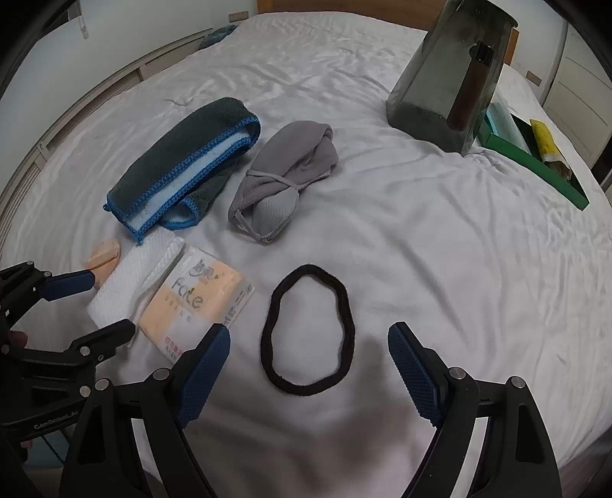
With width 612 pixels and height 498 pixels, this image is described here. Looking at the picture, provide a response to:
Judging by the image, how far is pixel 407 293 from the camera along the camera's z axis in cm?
14.8

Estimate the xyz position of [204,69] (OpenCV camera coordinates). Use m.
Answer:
(-0.254, -0.456, 0.394)

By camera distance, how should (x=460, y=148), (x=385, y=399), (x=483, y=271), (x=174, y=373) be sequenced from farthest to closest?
(x=460, y=148), (x=483, y=271), (x=385, y=399), (x=174, y=373)

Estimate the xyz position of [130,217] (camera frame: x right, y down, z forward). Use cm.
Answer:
(-14.7, -3.4, 15.0)

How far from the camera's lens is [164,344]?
124mm

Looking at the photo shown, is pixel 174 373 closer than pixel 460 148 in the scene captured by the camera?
Yes

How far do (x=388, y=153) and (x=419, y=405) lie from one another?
0.728ft

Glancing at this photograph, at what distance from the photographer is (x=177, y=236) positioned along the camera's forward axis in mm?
172

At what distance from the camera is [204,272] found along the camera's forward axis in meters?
0.145

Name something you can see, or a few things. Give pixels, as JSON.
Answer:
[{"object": "black hair band", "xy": [308, 331]}, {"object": "dark grey translucent container", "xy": [455, 68]}]

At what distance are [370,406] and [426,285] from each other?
89mm

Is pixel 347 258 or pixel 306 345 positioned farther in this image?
pixel 347 258

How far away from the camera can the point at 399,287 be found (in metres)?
0.150

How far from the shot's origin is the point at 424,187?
7.60 inches

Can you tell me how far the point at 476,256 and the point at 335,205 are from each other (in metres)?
0.126

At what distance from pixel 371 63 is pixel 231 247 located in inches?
20.75

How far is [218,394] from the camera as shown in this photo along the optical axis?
0.120 meters

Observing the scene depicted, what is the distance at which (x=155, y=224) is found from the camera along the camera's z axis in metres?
0.172
